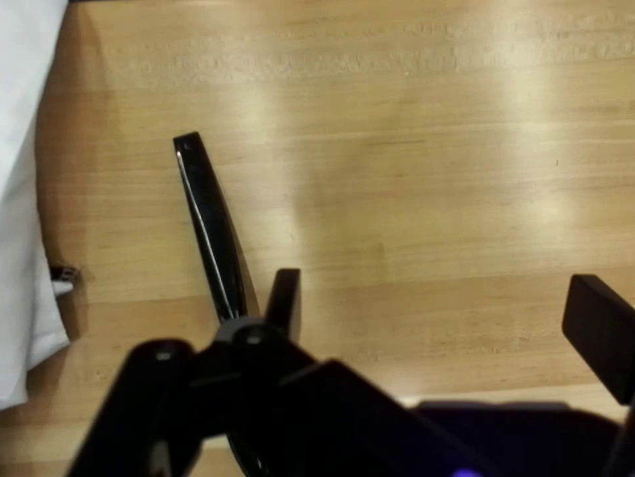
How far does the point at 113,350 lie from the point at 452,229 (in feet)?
0.778

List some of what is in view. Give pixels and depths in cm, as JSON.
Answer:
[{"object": "spoon", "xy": [208, 219], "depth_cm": 30.3}, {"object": "table", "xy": [452, 199], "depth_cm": 30.7}]

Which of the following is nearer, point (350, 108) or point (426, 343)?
point (350, 108)

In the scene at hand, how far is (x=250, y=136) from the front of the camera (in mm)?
307

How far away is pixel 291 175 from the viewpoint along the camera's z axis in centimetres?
30.9

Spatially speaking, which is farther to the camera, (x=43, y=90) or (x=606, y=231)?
(x=606, y=231)

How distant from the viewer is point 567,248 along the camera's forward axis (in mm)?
308

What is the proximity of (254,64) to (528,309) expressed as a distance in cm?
23.7

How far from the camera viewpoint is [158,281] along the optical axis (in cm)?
32.3

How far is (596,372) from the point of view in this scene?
135 mm

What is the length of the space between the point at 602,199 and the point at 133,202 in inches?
11.82

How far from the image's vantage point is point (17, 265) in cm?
29.0

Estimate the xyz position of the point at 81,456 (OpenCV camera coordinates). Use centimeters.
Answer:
(-3.8, 3.5, 8.0)

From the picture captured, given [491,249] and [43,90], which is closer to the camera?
[43,90]

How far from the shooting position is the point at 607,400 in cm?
32.2

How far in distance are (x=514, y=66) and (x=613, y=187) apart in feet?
0.329

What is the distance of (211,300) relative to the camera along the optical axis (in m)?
0.323

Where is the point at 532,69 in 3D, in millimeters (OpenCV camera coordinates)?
(133, -105, 293)
